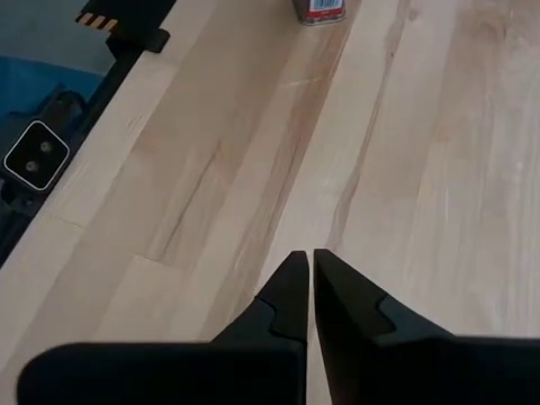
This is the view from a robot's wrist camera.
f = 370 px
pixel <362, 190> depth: 28 centimetres
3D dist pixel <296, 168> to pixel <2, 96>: 58 centimetres
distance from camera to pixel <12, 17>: 168 centimetres
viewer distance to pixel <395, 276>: 26 centimetres
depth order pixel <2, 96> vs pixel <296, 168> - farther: pixel <2, 96>
